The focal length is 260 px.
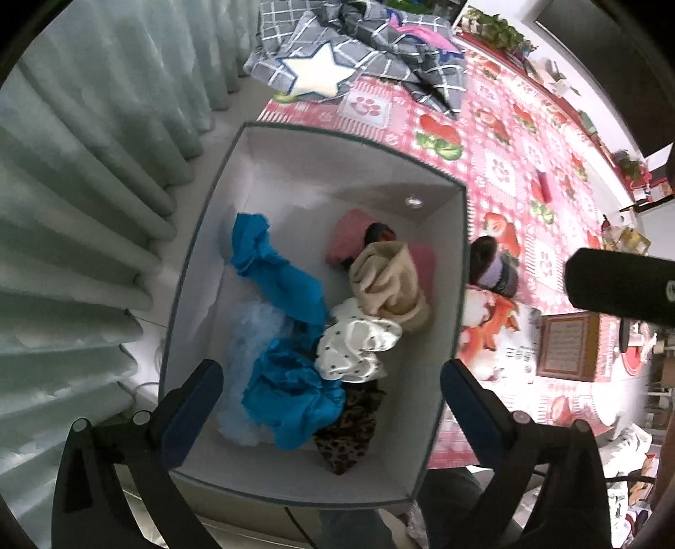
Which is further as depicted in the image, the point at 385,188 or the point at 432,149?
the point at 432,149

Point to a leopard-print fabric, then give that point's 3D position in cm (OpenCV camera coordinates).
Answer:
[350,427], at (1.7, 12.4, 20.7)

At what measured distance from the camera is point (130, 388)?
673 millimetres

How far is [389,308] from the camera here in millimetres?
206

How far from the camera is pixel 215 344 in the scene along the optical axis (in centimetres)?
23.6

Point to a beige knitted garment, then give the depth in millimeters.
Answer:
(387, 278), 200 millimeters

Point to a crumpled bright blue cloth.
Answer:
(279, 270)

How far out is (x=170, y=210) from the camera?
2.441ft

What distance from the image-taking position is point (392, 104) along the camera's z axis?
1.037 ft

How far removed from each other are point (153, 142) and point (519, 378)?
91.3 centimetres

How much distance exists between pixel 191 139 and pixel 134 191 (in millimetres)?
315

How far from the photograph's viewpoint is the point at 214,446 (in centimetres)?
19.0

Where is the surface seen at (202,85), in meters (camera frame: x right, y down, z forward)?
(-0.441, -0.691, 0.599)

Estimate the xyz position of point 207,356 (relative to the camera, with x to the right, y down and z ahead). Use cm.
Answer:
(-12.3, 6.8, 23.2)

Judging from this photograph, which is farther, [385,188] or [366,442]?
[385,188]

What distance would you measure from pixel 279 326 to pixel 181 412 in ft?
0.486

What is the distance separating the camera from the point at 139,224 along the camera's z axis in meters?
0.582

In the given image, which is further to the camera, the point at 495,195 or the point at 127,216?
the point at 127,216

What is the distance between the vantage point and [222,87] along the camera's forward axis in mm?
737

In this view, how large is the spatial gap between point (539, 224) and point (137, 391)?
1.211 m
